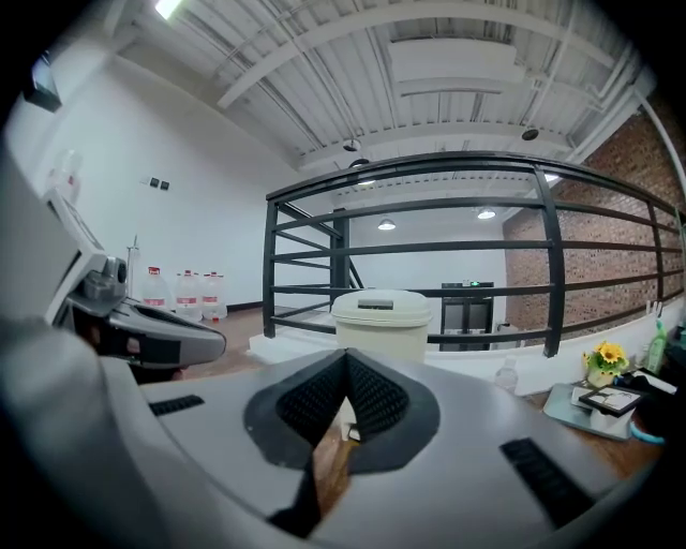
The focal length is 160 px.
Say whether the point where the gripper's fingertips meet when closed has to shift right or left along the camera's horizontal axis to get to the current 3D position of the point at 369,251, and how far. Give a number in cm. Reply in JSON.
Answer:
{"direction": "right", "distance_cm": 11.6}

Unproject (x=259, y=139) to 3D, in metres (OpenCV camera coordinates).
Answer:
(-1.449, -2.294, 2.171)

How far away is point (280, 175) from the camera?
2.685 m

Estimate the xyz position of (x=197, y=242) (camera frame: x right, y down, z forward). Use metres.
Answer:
(-1.633, -0.325, 1.445)

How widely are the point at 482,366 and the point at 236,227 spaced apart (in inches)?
103.89

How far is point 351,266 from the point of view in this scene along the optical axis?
2209mm

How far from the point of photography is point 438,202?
56.0cm

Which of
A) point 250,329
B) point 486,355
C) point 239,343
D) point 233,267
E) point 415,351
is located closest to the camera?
point 415,351

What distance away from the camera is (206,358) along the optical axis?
0.101 m

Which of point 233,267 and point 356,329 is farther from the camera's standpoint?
point 233,267

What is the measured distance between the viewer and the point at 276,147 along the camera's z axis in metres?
2.513

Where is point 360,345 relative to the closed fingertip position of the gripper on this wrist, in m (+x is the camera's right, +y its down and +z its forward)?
(0.041, 0.093, 0.195)

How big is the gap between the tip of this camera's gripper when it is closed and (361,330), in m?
0.205

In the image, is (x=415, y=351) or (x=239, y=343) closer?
(x=415, y=351)

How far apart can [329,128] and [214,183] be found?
217.2 cm

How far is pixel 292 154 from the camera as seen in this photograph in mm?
2939

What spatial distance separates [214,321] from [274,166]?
2.727 meters

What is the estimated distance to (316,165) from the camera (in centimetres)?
305.7

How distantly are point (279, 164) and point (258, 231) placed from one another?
149.0cm

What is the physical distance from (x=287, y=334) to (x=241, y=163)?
99.70 inches

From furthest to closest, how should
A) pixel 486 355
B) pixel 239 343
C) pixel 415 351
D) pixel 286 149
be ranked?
pixel 286 149 > pixel 239 343 > pixel 486 355 > pixel 415 351

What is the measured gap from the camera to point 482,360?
490 millimetres

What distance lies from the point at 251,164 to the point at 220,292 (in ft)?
6.575

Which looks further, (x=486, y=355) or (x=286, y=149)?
(x=286, y=149)

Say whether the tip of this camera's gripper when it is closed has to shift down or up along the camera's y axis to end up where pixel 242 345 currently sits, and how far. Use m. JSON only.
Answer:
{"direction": "down", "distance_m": 0.433}

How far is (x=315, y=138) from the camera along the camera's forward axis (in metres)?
2.605

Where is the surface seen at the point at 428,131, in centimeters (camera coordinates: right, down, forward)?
(138.0, -228.6, 196.2)
